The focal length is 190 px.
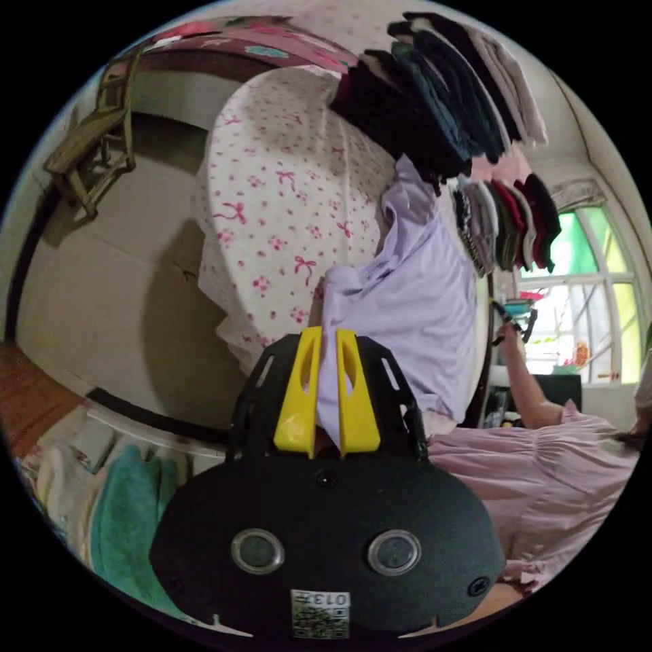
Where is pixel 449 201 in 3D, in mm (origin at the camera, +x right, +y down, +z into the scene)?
(512, -544, 601)

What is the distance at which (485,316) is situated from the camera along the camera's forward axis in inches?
34.14

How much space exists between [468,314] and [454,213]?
425 mm

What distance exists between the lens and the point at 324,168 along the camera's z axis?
0.23 m

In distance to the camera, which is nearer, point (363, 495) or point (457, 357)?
point (363, 495)

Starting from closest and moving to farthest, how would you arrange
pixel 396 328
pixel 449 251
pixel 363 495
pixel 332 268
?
pixel 363 495
pixel 332 268
pixel 396 328
pixel 449 251

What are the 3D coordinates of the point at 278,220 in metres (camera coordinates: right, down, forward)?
(-0.059, -0.128, 0.197)

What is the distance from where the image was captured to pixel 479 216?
56.6 centimetres

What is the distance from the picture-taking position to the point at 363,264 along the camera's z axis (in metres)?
0.27

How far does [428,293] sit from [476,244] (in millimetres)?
563

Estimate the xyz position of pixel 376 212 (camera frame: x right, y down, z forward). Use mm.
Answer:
(85, -211, 299)

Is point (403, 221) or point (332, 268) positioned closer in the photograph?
point (332, 268)

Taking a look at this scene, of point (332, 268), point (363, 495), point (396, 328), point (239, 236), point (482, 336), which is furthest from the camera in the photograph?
point (482, 336)

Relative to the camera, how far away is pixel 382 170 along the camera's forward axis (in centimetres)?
31.9

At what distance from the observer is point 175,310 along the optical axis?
0.76m

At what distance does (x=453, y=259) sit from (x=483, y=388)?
2.697ft

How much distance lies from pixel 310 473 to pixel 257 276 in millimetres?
183

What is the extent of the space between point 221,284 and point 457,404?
0.73 m

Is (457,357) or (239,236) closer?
(239,236)

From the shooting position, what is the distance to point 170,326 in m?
0.74

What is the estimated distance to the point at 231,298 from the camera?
0.19 m

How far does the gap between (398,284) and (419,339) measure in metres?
0.12

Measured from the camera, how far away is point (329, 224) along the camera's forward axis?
0.24 metres
